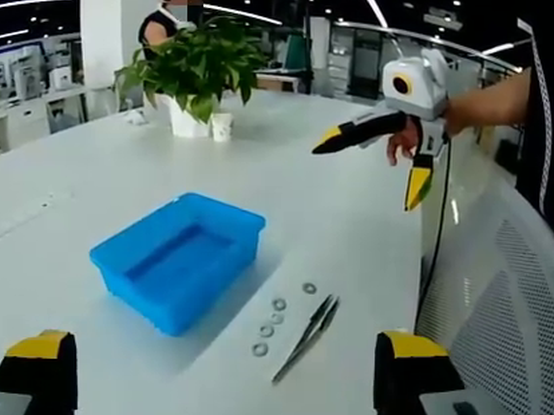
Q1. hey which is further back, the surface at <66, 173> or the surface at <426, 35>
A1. surface at <426, 35>

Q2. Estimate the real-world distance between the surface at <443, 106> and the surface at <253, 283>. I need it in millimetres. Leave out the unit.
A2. 316

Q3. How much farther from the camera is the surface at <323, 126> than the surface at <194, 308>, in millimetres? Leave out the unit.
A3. 742

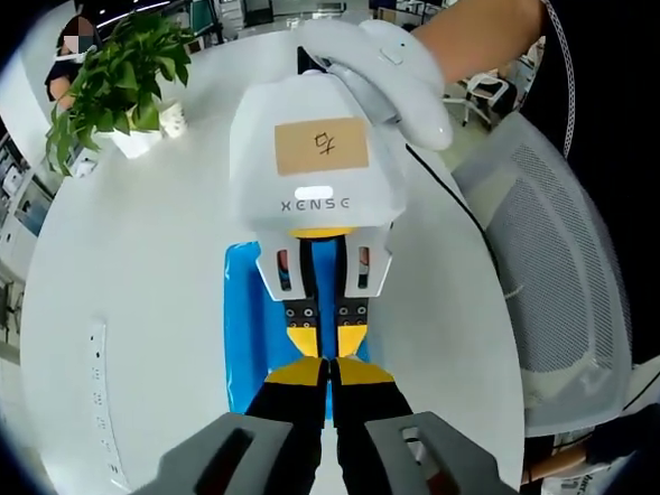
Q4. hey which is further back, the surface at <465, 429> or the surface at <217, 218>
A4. surface at <217, 218>

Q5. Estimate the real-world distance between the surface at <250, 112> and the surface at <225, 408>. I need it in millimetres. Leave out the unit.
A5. 261

